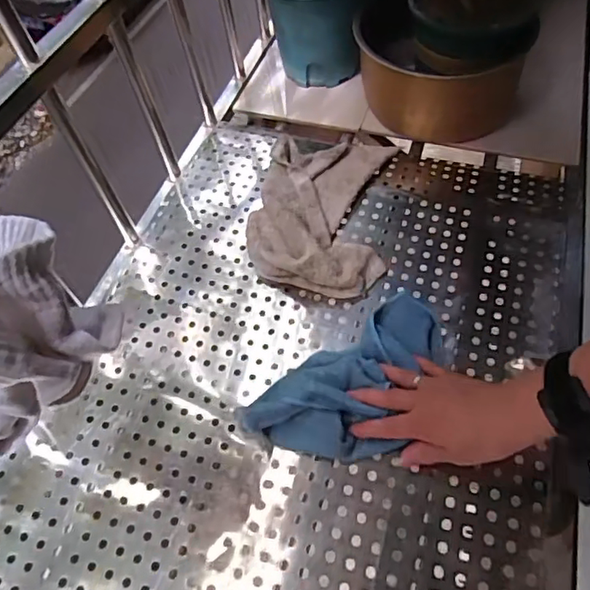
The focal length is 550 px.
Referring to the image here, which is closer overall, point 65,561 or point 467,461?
point 467,461

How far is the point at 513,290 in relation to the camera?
0.62 metres

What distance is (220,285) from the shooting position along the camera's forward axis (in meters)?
0.66

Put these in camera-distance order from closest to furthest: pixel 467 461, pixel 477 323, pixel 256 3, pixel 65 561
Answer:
pixel 467 461
pixel 65 561
pixel 477 323
pixel 256 3

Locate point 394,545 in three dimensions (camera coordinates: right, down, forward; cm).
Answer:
(8.8, 20.9, 52.2)

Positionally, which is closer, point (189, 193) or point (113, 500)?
point (113, 500)

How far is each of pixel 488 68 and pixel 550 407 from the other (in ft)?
1.27

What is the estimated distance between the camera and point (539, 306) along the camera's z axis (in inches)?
23.96

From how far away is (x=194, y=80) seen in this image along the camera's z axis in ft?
2.51

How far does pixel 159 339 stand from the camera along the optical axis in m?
0.64

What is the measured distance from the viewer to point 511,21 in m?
0.63

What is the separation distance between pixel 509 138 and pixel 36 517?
0.69 meters

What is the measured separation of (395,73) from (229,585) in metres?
0.55

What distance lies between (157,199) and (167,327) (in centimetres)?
19.1

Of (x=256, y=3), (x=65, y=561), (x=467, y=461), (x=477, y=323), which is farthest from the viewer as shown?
(x=256, y=3)

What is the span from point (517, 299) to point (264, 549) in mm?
359

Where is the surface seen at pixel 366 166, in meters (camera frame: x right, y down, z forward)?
(0.094, -0.172, 0.697)

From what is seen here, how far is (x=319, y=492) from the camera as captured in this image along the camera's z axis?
54.9 centimetres

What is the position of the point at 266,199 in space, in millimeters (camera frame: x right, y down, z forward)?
(-34, -124, 677)

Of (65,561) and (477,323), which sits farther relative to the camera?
(477,323)

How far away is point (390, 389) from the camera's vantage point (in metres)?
0.56

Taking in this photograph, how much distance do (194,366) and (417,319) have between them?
24.7 centimetres

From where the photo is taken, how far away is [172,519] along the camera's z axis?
1.821ft
